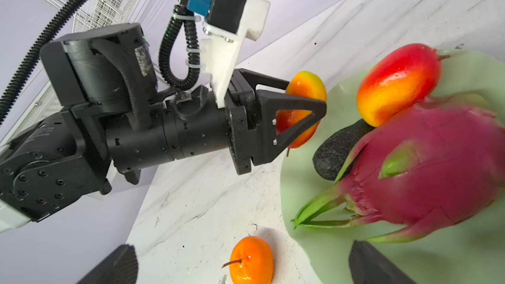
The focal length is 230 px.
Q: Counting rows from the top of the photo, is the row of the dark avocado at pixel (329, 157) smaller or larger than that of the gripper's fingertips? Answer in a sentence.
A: The row number is smaller for the dark avocado at pixel (329, 157).
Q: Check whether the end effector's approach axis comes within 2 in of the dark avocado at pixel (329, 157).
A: no
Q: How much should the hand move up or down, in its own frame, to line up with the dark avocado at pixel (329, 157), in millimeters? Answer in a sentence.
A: For the arm to point straight at the dark avocado at pixel (329, 157), its up/down shift in the tool frame is 60 mm down.
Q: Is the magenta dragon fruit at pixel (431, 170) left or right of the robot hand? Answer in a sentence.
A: From the hand's current position, the magenta dragon fruit at pixel (431, 170) is to the right.
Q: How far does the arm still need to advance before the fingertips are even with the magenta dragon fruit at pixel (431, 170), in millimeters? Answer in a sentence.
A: The remaining forward travel before the fingers are even with the magenta dragon fruit at pixel (431, 170) is 68 mm.
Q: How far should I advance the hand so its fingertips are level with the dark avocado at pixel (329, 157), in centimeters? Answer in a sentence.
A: The along-axis distance from the fingertips to the dark avocado at pixel (329, 157) works out to 15.0 cm.
